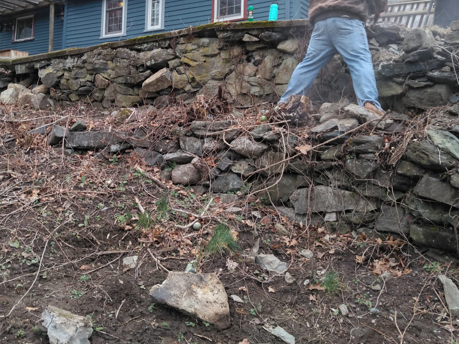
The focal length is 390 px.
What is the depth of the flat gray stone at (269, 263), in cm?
298.2
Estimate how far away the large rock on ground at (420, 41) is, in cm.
393.9
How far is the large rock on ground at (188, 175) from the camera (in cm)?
407.4
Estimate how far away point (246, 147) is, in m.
3.92
